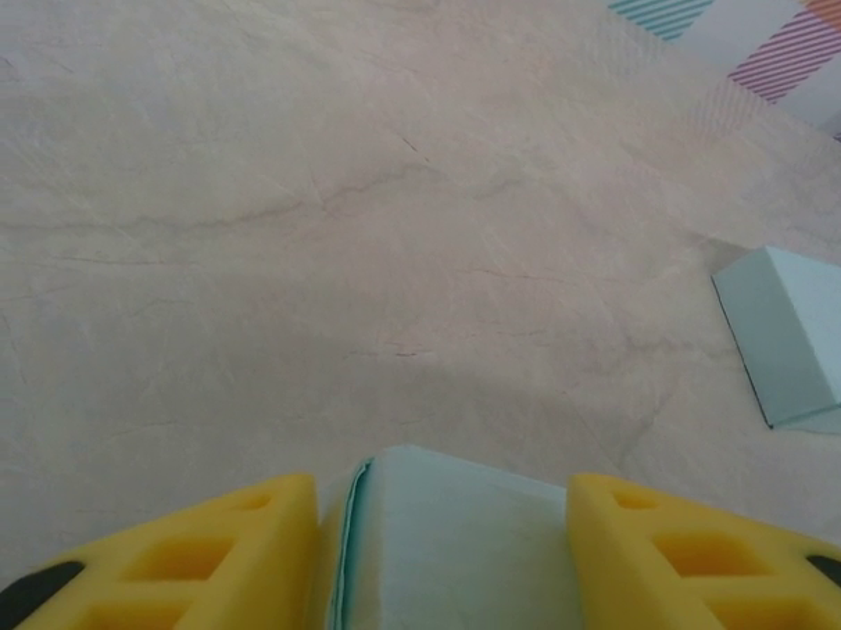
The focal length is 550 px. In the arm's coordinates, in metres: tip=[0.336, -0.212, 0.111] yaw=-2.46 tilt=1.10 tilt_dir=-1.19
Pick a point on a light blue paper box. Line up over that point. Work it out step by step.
Light blue paper box: at (806, 318)
Going straight down, the gripper lands at: (440, 504)
Error right in the picture ~ 0.270 m
Error up in the picture ~ 0.135 m
Picture right, in the arm's axes = (cos(yaw), sin(yaw)) = (cos(-2.46), sin(-2.46)) = (-0.777, -0.630)
Picture up, in the arm's axes = (-sin(yaw), cos(yaw)) = (0.630, -0.777)
Move = error right * picture right + error up * picture up = 0.270 * (-0.777, -0.630) + 0.135 * (0.630, -0.777) = (-0.125, -0.275) m
Goal = tip + move = (0.336, -0.212) + (-0.125, -0.275) = (0.211, -0.487) m
Distance to move = sqrt((-0.125)**2 + (-0.275)**2) = 0.302 m
Lined up before moving (within 0.02 m)? 0.302 >= 0.02, so no
